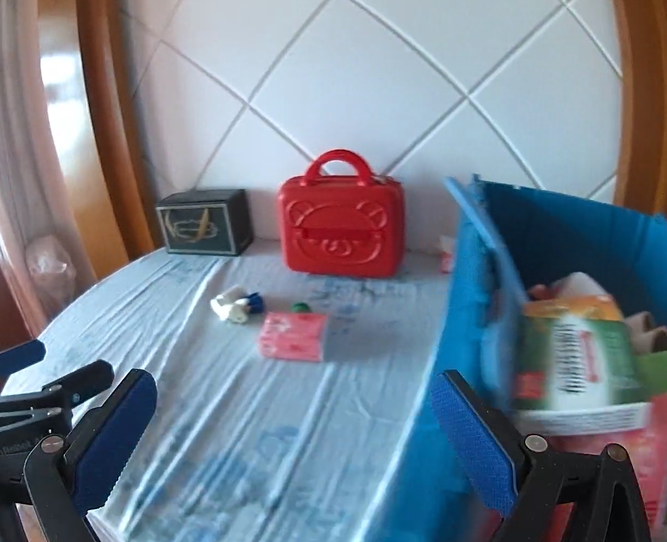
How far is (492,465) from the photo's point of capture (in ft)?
0.23

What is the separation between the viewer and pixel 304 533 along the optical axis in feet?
1.06

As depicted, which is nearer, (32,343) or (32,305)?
(32,343)

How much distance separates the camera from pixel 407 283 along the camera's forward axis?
803mm

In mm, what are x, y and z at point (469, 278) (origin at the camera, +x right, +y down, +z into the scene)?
(112, 6, 259)

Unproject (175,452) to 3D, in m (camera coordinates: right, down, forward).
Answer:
(-0.234, 0.282, 0.416)

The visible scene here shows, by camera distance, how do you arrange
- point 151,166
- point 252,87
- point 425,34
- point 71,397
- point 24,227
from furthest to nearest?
1. point 24,227
2. point 151,166
3. point 252,87
4. point 425,34
5. point 71,397

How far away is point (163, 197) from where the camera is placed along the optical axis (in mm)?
1098

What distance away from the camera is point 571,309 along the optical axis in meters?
0.21

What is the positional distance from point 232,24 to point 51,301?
1.61m

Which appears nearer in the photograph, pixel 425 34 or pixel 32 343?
pixel 32 343

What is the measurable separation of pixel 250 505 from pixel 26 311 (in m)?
1.75

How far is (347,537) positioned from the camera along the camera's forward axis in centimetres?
31.6

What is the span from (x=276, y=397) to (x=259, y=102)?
768 millimetres

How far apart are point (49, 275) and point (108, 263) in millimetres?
466

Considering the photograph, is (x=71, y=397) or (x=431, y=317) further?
(x=431, y=317)

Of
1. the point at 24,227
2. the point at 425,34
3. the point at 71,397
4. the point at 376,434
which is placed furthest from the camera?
the point at 24,227

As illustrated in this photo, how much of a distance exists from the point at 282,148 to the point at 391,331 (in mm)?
590

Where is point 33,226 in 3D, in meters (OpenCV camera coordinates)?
(-1.634, -0.258, 1.273)

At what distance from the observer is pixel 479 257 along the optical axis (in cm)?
27.2

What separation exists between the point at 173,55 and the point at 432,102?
31.48 inches

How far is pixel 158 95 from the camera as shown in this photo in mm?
897

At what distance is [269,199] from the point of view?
1.00 metres
